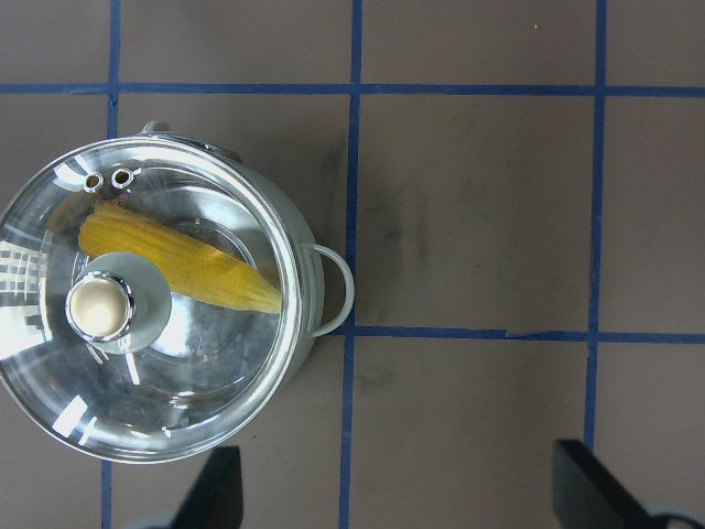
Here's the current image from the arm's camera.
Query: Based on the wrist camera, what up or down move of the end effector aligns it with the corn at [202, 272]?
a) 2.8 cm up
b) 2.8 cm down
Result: a) 2.8 cm up
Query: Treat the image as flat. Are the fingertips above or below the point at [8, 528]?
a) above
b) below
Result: a) above
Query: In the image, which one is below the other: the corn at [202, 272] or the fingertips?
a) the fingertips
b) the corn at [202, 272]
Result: a) the fingertips
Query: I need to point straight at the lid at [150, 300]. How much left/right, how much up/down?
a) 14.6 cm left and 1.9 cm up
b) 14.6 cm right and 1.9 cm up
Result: a) 14.6 cm left and 1.9 cm up
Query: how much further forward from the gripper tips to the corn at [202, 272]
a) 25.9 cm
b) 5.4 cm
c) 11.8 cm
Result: a) 25.9 cm
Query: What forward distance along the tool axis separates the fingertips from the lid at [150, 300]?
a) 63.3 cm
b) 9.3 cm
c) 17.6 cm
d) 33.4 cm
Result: c) 17.6 cm
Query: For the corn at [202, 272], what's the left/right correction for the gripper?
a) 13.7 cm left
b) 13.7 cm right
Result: a) 13.7 cm left
